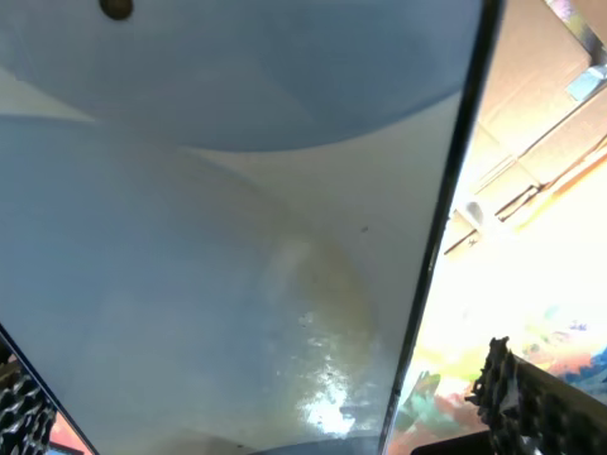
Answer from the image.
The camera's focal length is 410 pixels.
**Question:** teleop check: sideways distance from claw to the phone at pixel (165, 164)? Use millimetres. Reply in plain English.
**Answer:** Seen from the wrist camera, the phone is offset from the fingertips by 12 millimeters to the left.

**Question:** What's the range from the camera to the phone? Use millimetres. Reply in plain English.
**Answer:** The phone lies at roughly 59 millimeters from the camera.

**Question:** Looking through the gripper camera, what's the vertical distance between the gripper's aim line and the phone? Use millimetres. Reply in plain English.
**Answer:** Viewed through the wrist-mounted camera, the phone is displaced vertically from the gripper's boresight by 54 millimeters up.

